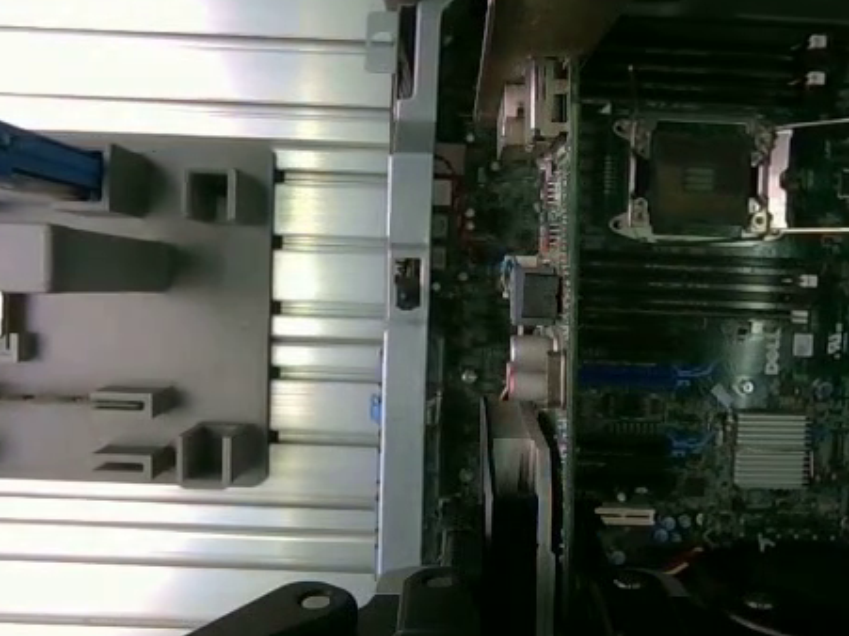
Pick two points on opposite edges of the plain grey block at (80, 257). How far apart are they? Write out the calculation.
Real span ≈ 2.8 cm
Edge pixels: (80, 230), (80, 292)
Span in pixels = 292 - 230 = 62 px
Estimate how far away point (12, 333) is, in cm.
43.2
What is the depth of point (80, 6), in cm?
44.3
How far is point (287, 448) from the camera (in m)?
0.455
